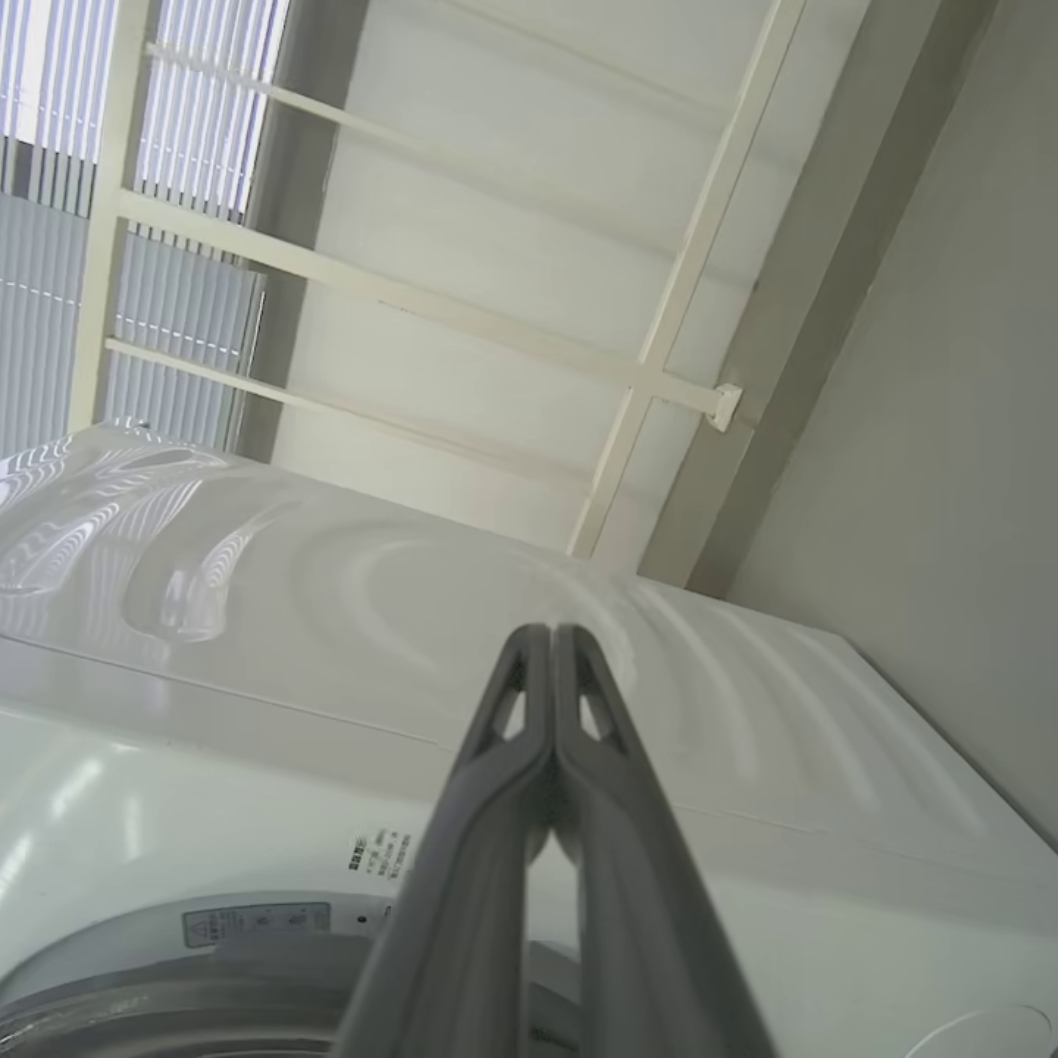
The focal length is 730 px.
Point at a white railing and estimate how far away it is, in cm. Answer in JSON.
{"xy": [639, 376], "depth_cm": 105.4}
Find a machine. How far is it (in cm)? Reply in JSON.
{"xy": [97, 681], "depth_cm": 33.9}
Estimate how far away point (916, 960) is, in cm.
37.3
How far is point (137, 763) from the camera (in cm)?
31.1
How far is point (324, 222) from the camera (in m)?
1.031
